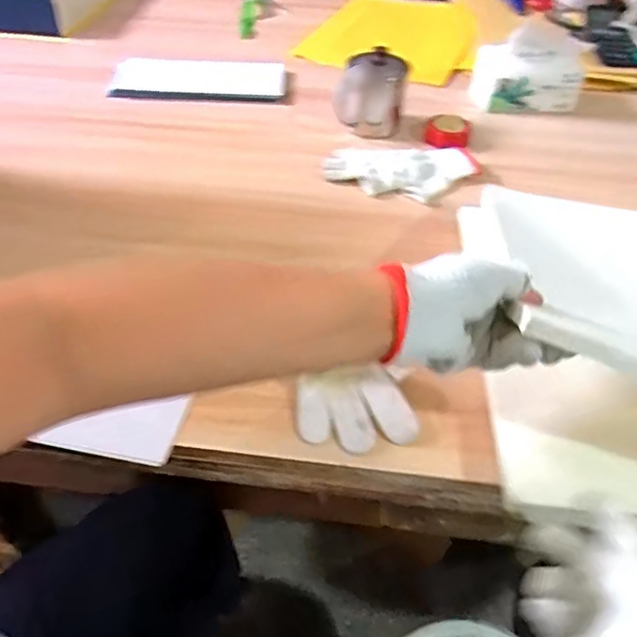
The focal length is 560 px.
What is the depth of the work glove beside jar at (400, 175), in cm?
74.6
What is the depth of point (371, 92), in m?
0.77
